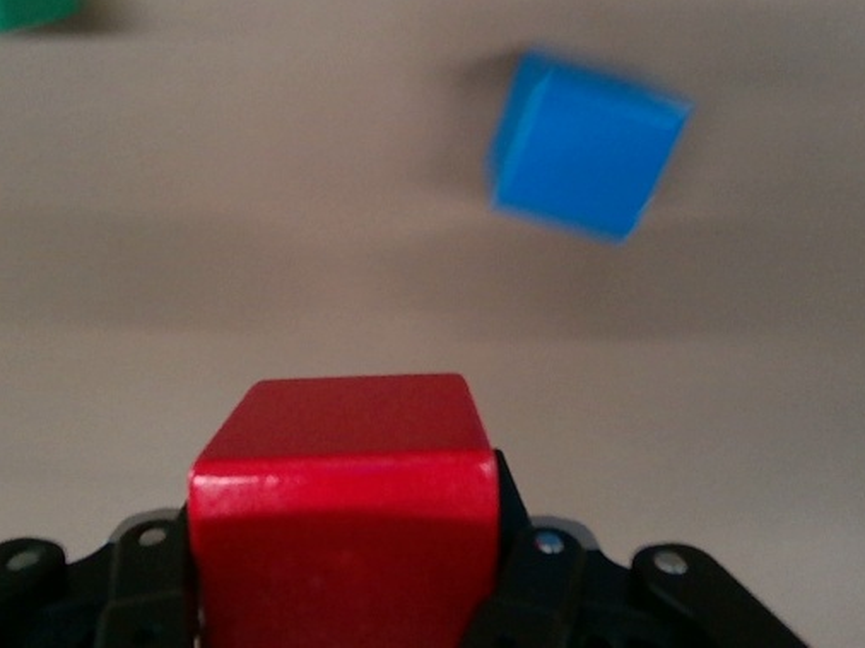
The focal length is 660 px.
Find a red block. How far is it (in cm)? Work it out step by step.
Location: (346, 493)
Opposite edges: (188, 511), (498, 511)
Size in pixels = 498 - 188 = 310 px
Physical size: about 5.3 cm
Depth = focal length * physical size / size in pixels = 660 * 5.3 / 310 = 11.3 cm
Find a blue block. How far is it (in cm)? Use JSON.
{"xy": [585, 135], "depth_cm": 21.2}
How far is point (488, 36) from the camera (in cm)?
24.5
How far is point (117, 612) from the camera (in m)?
0.090
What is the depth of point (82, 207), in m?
0.283
